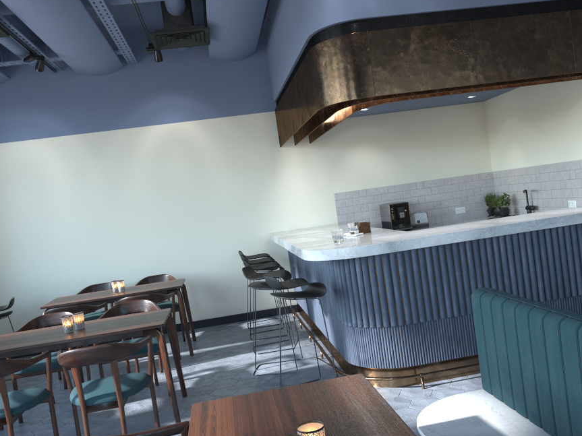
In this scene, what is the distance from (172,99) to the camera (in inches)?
305

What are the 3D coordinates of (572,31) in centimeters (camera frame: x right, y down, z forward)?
(226, -150, 477)

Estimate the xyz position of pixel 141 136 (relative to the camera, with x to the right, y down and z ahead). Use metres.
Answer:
(-1.91, -1.04, 7.70)

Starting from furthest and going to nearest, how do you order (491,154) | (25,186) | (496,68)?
(491,154) → (25,186) → (496,68)

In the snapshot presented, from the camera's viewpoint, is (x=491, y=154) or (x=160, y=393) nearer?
(x=160, y=393)

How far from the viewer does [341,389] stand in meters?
2.30

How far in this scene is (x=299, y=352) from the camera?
587 centimetres

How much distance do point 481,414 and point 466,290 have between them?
75.8 inches

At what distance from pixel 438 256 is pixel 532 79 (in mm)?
1781

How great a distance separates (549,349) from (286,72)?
4678 mm

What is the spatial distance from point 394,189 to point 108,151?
12.4 feet

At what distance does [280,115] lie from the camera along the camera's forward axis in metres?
7.34

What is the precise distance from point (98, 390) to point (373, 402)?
7.55 ft

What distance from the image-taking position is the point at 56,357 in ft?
16.2

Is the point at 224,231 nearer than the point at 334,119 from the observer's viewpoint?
No

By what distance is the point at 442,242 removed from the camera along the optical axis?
4404mm

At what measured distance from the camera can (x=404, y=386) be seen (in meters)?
4.45

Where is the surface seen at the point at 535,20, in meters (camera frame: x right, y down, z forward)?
(1.94, -1.57, 4.73)

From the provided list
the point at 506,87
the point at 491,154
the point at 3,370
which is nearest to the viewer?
the point at 3,370

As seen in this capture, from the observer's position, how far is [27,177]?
24.7 feet

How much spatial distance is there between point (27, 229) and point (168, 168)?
6.26ft

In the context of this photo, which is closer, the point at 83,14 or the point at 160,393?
the point at 160,393

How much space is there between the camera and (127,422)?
4535 mm
